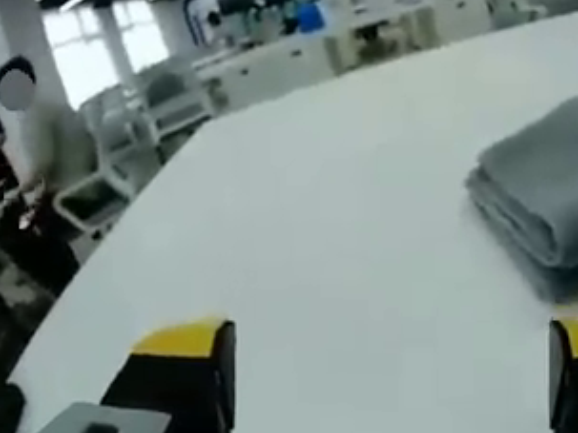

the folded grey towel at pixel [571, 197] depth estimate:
23.5 centimetres
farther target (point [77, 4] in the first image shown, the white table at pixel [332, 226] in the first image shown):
point [77, 4] in the first image shown
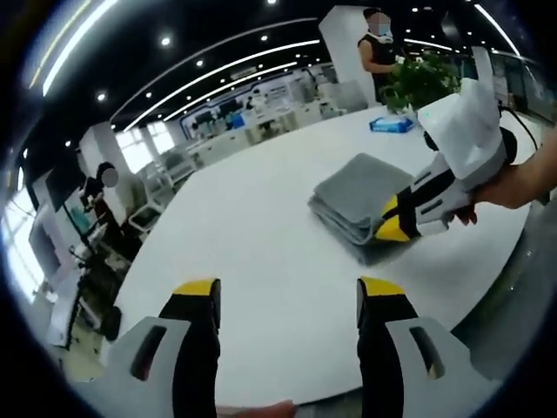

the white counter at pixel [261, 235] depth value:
35.6 centimetres
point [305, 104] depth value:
247.4 centimetres
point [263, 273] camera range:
27.3 centimetres
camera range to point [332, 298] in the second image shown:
20.1 centimetres
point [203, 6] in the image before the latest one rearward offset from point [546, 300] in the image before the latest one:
487.9 centimetres
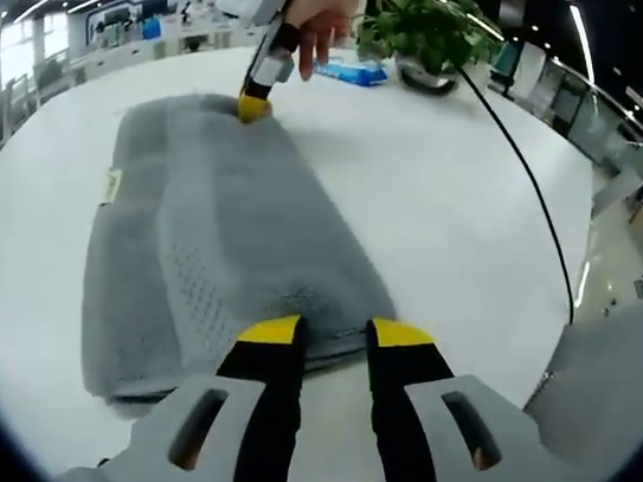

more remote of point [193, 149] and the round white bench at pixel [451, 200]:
the round white bench at pixel [451, 200]
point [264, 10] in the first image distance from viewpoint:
499.4 centimetres
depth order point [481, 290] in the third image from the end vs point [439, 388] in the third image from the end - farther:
point [481, 290] in the third image from the end
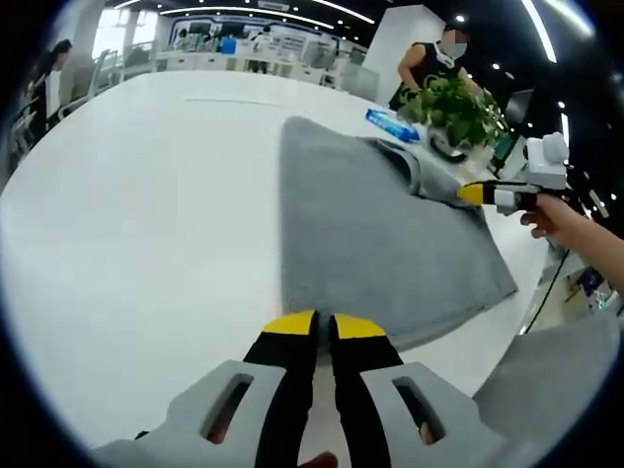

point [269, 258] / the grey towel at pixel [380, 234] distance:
10.3 centimetres
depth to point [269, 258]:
14.7 centimetres
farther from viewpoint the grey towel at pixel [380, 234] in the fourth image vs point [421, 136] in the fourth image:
point [421, 136] in the fourth image
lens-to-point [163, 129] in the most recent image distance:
22.7 centimetres
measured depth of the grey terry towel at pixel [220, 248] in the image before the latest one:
13.8 centimetres
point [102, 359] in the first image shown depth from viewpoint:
39.7 centimetres
